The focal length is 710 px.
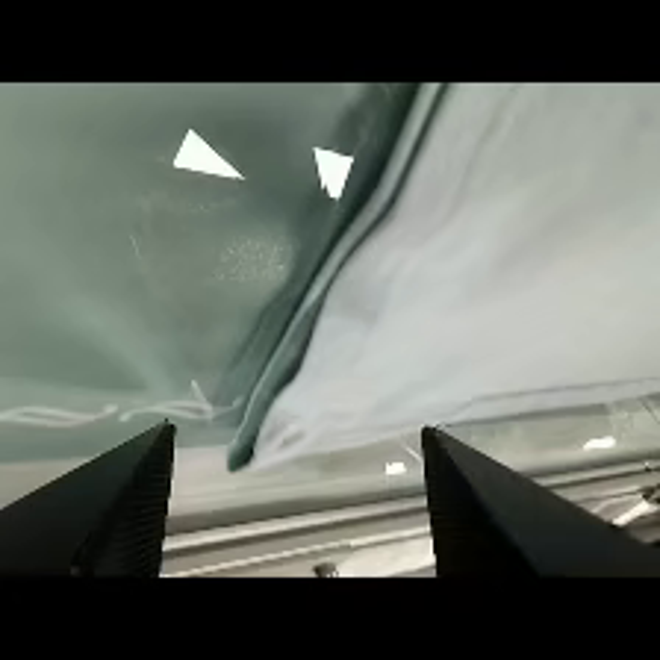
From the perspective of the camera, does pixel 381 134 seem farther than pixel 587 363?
No

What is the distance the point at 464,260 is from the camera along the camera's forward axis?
194 millimetres

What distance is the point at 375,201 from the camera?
16.1cm

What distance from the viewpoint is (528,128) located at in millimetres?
159

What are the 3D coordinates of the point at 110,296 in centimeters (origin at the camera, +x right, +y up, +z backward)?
(-4.3, 1.0, -15.5)

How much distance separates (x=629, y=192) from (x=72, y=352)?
0.152 meters

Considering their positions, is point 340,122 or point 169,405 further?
point 169,405

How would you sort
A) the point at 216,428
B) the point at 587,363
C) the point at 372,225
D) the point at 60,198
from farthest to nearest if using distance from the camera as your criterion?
the point at 587,363 → the point at 216,428 → the point at 372,225 → the point at 60,198

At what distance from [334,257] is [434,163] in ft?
0.107

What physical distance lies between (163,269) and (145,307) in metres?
0.013

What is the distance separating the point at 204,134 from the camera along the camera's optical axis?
13.0cm

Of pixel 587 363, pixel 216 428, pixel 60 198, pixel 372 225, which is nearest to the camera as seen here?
pixel 60 198

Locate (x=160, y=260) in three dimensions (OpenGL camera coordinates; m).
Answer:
(-0.032, 0.017, -0.152)

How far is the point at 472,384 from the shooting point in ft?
0.861

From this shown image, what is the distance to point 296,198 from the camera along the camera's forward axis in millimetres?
152

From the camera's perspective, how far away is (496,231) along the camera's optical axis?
0.616 feet

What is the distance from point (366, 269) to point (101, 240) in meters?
0.069

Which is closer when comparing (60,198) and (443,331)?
(60,198)

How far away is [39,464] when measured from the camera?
0.200 m

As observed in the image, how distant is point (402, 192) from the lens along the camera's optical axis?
162 mm

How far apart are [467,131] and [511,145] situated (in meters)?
0.015

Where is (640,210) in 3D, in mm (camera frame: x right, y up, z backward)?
(96, 38, -204)

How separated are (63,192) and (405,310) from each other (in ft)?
0.346
